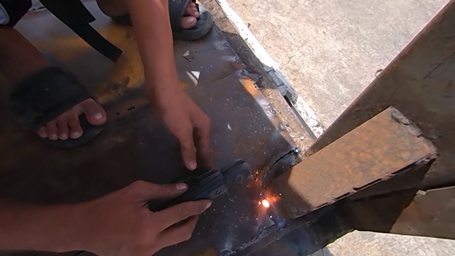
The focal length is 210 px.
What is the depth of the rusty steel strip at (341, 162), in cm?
21.1
